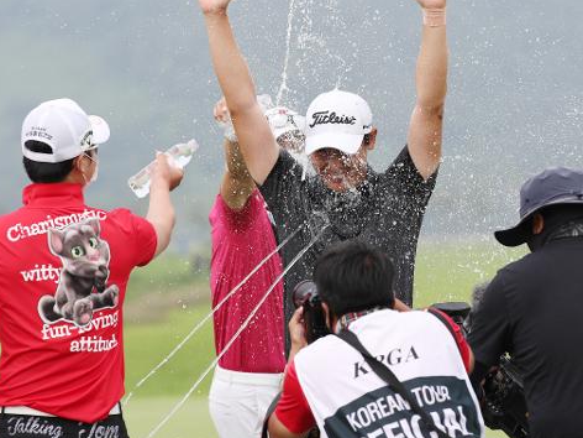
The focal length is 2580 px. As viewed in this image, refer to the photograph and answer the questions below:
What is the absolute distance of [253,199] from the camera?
35.0 feet

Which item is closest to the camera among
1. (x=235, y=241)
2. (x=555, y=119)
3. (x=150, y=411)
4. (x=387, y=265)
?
(x=387, y=265)

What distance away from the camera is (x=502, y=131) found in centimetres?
3804

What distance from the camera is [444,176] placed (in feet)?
103

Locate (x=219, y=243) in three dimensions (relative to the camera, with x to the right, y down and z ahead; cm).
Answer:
(-31, 10, 1102)

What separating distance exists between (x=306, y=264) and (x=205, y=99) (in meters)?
40.0

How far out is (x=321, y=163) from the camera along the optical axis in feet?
29.4

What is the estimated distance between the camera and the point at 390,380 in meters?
6.57

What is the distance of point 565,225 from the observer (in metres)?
7.91

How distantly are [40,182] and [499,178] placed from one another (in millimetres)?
23955

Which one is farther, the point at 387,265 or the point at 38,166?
the point at 38,166

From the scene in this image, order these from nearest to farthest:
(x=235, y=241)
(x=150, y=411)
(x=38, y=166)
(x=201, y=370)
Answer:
(x=38, y=166) < (x=235, y=241) < (x=150, y=411) < (x=201, y=370)

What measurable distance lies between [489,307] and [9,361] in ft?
5.06

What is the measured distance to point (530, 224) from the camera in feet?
26.6

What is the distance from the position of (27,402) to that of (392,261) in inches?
48.5

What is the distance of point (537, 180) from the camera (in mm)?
8003

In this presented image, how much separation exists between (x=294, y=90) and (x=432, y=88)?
25537mm

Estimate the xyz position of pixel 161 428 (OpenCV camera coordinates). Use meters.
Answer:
(-1.04, 1.68, 20.69)

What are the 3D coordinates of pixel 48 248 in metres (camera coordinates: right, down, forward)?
(-0.75, 0.09, 7.96)

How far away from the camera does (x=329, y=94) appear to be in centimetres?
933

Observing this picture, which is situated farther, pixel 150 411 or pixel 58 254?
pixel 150 411

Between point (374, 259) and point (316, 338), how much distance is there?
485mm
